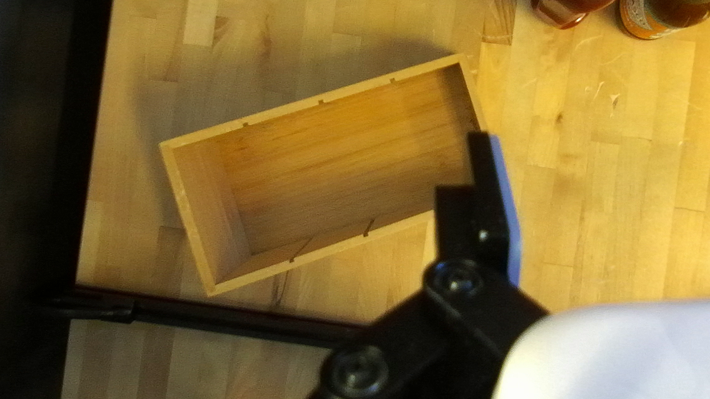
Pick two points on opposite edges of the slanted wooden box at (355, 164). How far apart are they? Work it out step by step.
Actual size ≈ 26.4 cm
Edge pixels: (182, 220), (481, 125)
Size in pixels = √((481 − 182)² + (220 − 125)²) = 314 px
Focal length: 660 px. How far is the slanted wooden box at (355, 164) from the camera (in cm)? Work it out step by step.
Distance from the camera = focal length × actual size ÷ size in pixels = 660 × 26.4 ÷ 314 = 55.5 cm
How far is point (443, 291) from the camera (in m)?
0.103
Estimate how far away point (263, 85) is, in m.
0.624
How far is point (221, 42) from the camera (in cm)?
62.5
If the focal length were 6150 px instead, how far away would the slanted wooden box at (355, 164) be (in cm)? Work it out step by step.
Distance from the camera = focal length × actual size ÷ size in pixels = 6150 × 26.4 ÷ 314 = 517.1 cm
